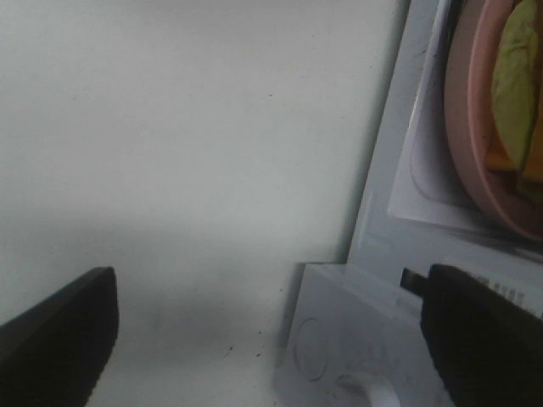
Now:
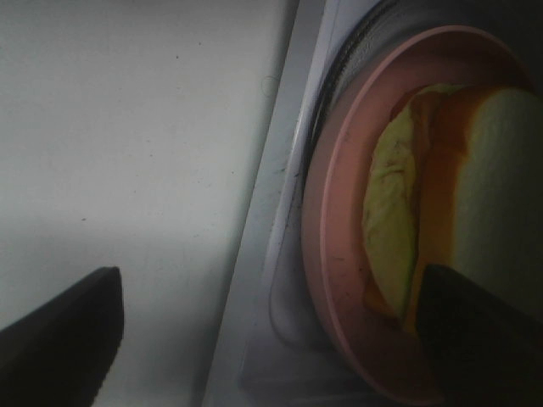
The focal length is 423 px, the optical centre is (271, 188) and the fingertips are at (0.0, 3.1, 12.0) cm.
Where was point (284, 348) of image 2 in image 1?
[419, 194]
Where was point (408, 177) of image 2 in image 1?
[531, 52]
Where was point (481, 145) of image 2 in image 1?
out of view
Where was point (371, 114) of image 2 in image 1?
[497, 1]
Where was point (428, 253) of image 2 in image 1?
out of view
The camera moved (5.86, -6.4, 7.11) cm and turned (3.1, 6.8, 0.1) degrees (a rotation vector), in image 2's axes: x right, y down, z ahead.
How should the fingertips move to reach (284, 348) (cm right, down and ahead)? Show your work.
Match in image 1: (419, 194)
Lens distortion: small
Without the rotation = (419, 194) rotated by (-3.1, -6.8, -0.1) degrees = (365, 216)
Shift in y = 216 − 348 = -132 px
Pixels from centre = 216 − 188 = 28 px
Depth = (focal length × move down − pixels from centre × move ahead) ÷ shift = (423 × (-6.4) − 28 × 7.11) ÷ (-132) = (-2707.2 − 199.08) ÷ (-132) = -2906.28 ÷ (-132) = 22.0 cm
Right of the camera = (x − centre x) × depth ÷ focal length = (284 − 271) × 22.0 ÷ 423 = 0.7 cm
Down from the camera = (y − centre y) × depth ÷ focal length = (348 − 188) × 22.0 ÷ 423 = 8.3 cm
Offset = (right, down, depth) − fingertips = (0.7, 8.3, 22.0) − (0.0, 3.1, 12.0) = (0.7, 5.2, 10.0) cm
If I closed now, would that point be between the fingertips? no
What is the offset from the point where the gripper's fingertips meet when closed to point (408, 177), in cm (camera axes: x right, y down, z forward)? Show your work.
Match in image 1: (531, 52)
Lens distortion: small
Without the rotation = (531, 52) rotated by (-3.1, -6.8, -0.1) degrees = (463, 84)
Shift in y = 84 − 177 = -93 px
Pixels from centre = 84 − 188 = -104 px
Depth = (focal length × move down − pixels from centre × move ahead) ÷ shift = (423 × (-6.4) − (-104) × 7.11) ÷ (-93) = (-2707.2 − (-739.44)) ÷ (-93) = -1967.76 ÷ (-93) = 21.2 cm
Right of the camera = (x − centre x) × depth ÷ focal length = (408 − 271) × 21.2 ÷ 423 = 6.9 cm
Down from the camera = (y − centre y) × depth ÷ focal length = (177 − 188) × 21.2 ÷ 423 = -0.6 cm
Offset = (right, down, depth) − fingertips = (6.9, -0.6, 21.2) − (0.0, 3.1, 12.0) = (6.9, -3.7, 9.2) cm
If I closed now, would that point be between the fingertips? no
